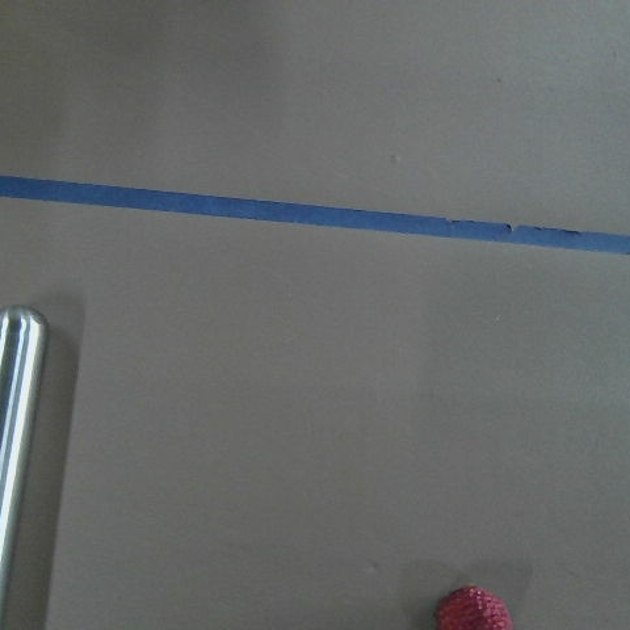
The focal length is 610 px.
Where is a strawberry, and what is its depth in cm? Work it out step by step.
Position in the image: (469, 609)
Endpoints: (437, 607), (504, 607)
Size in pixels = 504 - 437 = 67 px
Real size ≈ 2.8 cm
Depth = focal length * real size / size in pixels = 610 * 2.8 / 67 = 25.5 cm
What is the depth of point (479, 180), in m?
0.30
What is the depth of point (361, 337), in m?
0.28
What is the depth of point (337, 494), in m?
0.27
